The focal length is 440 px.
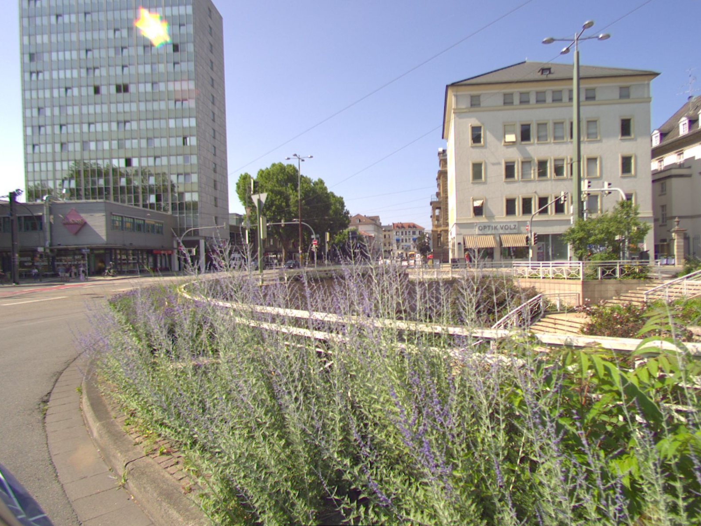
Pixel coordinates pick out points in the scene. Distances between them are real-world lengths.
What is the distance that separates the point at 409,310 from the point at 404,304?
1.55 ft

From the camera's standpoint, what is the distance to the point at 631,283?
21027 millimetres

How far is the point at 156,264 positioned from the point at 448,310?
174 ft

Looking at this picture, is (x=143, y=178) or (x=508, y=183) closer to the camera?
(x=508, y=183)

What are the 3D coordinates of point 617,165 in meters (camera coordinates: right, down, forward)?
(26.87, -9.52, 43.96)

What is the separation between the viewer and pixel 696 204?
4799 centimetres

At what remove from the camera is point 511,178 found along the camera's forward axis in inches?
1950

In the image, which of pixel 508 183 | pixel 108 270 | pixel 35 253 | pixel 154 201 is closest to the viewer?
pixel 508 183

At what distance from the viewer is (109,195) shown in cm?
6701

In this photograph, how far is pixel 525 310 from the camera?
2059 cm

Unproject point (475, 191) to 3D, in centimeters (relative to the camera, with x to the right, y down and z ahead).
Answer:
(1290, -719, 4518)

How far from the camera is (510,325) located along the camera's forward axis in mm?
20550

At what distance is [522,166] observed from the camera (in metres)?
44.9

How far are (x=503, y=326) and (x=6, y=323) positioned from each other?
18188mm

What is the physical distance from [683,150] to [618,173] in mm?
12816

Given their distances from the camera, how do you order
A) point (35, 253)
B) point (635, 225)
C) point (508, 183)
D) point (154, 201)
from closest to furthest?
point (635, 225)
point (508, 183)
point (35, 253)
point (154, 201)

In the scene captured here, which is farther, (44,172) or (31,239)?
(44,172)

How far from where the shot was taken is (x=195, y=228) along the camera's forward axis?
70.3m

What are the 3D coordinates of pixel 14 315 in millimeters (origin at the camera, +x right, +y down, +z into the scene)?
(-10238, 1556, 13286)

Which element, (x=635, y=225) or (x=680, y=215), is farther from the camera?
(x=680, y=215)

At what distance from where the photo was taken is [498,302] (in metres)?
20.9

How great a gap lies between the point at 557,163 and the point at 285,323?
38.0 m

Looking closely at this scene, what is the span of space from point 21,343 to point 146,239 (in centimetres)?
5542
